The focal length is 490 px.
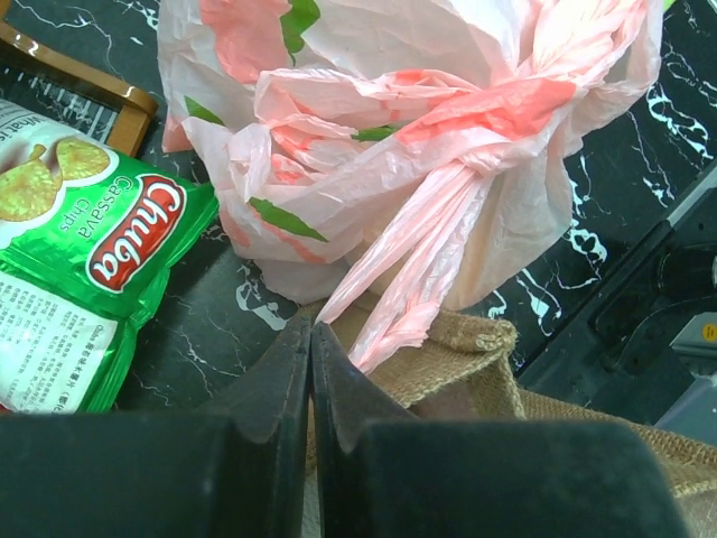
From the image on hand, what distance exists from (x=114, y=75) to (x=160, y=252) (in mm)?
181

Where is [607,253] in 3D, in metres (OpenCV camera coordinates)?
(0.229, -0.014, 0.466)

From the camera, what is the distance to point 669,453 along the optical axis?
0.185 metres

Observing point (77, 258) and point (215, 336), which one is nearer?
point (77, 258)

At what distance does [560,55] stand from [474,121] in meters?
0.036

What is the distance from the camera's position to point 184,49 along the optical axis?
25.0 cm

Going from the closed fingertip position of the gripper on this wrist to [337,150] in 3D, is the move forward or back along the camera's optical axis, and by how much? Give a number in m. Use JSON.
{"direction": "forward", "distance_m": 0.053}

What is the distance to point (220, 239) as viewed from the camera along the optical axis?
37.2cm

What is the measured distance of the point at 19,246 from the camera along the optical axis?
0.233m

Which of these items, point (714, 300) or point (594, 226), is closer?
point (714, 300)

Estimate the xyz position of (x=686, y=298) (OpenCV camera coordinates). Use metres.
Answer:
(0.280, 0.026, 0.437)

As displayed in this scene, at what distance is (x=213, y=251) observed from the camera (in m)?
0.371

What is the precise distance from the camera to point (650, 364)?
1.529ft

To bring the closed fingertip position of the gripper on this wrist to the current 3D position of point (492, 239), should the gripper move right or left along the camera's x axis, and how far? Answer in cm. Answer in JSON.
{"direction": "right", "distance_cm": 6.9}

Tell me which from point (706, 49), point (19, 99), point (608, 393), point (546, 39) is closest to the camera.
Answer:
point (546, 39)

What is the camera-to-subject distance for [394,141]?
167 millimetres

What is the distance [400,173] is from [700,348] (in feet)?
1.492

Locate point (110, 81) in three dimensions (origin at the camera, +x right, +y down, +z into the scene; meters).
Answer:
(-0.171, -0.129, 0.319)

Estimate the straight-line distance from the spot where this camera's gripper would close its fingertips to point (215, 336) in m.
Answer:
0.242

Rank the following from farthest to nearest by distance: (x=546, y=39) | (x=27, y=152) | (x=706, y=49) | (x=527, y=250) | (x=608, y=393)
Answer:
(x=706, y=49), (x=608, y=393), (x=27, y=152), (x=527, y=250), (x=546, y=39)

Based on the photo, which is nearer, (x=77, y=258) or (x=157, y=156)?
(x=77, y=258)

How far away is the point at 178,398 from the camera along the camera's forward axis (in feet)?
1.175

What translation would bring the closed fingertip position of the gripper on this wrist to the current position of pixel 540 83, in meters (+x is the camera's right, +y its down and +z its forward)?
(0.072, -0.077, 0.007)

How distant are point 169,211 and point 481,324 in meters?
0.193

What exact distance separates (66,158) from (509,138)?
0.227 m

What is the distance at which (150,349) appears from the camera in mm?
355

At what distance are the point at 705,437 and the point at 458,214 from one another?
0.473 meters
